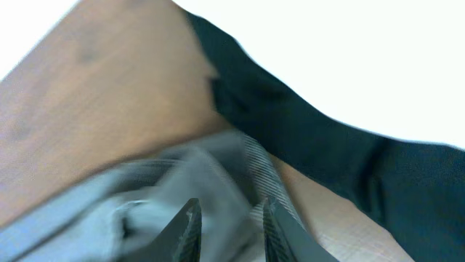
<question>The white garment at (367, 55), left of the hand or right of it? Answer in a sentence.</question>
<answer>To bring the tool in line with the white garment at (367, 55), nudge it right.</answer>
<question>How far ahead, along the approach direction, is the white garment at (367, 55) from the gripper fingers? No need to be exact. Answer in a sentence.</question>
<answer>Looking down the gripper's axis, the fingertips are behind the white garment at (367, 55) by 9 cm.</answer>
